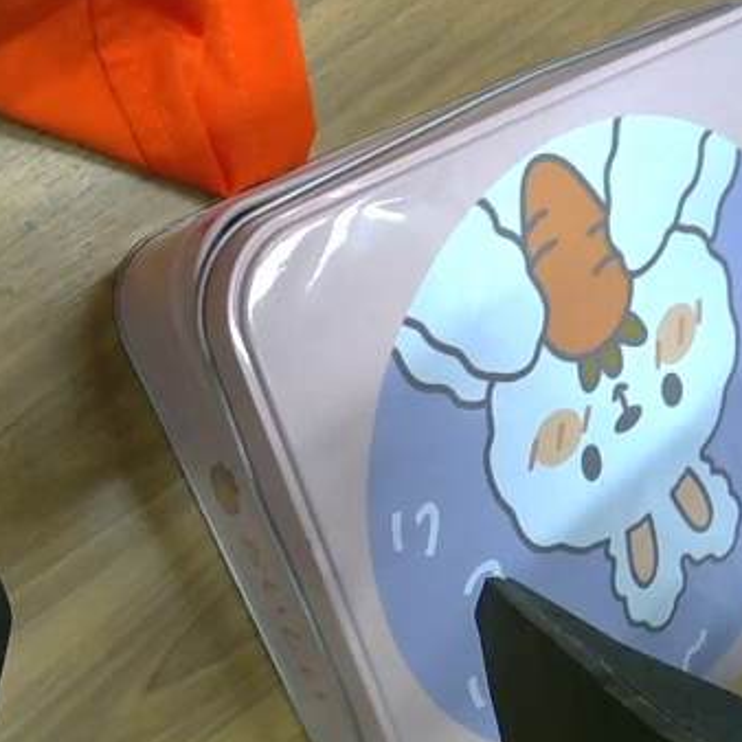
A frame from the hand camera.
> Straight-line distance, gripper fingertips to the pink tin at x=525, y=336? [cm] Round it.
9 cm
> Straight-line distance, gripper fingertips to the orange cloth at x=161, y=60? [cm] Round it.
13 cm
